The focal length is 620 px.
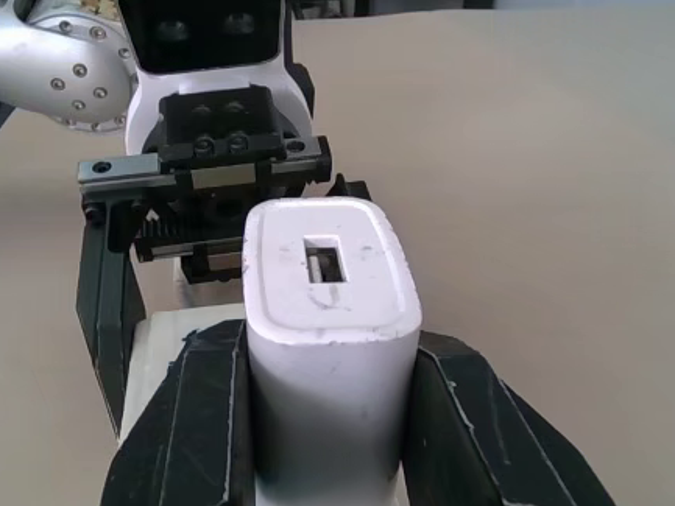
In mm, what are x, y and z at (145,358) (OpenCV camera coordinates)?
(-50, 28, 155)

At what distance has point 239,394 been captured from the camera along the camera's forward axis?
0.232 ft

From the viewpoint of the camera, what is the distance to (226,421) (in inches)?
2.58

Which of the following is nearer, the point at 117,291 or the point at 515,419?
the point at 515,419

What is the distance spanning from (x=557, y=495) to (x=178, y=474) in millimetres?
38

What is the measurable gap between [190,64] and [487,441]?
149 millimetres

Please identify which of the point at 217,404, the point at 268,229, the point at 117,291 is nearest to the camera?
the point at 217,404

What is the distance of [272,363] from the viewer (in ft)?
0.253

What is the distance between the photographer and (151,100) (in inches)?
7.56

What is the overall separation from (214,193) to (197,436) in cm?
13.3

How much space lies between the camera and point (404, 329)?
0.257 feet

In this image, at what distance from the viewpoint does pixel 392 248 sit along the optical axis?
93mm

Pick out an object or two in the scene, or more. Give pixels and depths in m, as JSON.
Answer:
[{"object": "white charger", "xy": [326, 365], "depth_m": 0.077}]

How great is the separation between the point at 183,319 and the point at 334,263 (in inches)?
3.29

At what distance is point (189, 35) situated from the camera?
0.170 meters

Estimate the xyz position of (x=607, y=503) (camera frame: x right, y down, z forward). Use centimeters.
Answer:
(2.7, 2.5, 6.3)

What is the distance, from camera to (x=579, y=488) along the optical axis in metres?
0.064

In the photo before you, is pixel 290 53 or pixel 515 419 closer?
pixel 515 419
